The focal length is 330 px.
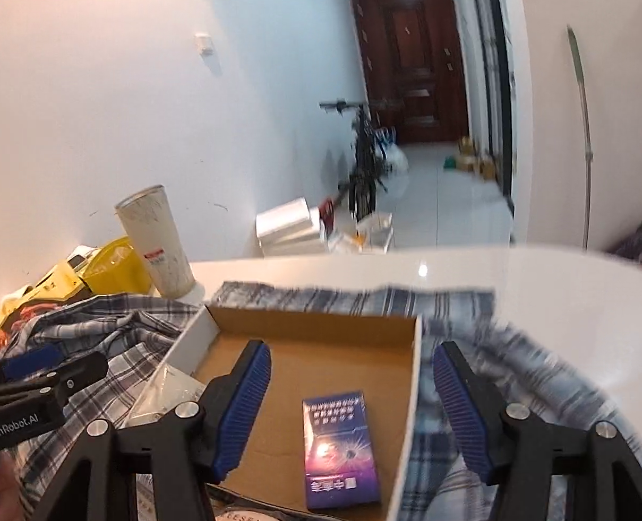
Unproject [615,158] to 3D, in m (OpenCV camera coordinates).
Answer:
(1.238, -0.444, 0.913)

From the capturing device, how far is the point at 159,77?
88.0 centimetres

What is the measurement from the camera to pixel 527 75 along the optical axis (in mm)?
967

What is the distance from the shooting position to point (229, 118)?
128.1cm

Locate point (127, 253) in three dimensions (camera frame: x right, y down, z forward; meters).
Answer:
(-0.346, -0.012, 0.509)

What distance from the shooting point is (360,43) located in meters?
3.237

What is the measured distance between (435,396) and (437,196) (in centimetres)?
240.8

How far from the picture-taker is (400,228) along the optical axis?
2099mm

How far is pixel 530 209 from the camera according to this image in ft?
3.978

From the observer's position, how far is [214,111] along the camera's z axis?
1181 millimetres

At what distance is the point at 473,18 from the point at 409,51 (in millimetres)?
1085

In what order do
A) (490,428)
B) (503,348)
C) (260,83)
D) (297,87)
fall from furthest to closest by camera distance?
(297,87), (260,83), (503,348), (490,428)

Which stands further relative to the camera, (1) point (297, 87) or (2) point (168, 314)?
(1) point (297, 87)

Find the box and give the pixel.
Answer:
(406,417)

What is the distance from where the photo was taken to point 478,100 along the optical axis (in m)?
2.684

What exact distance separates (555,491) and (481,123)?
10.811 ft

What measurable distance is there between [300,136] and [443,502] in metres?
2.039

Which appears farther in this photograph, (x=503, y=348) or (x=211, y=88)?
(x=211, y=88)

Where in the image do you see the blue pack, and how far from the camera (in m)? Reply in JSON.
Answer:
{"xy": [342, 449], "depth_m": 0.206}
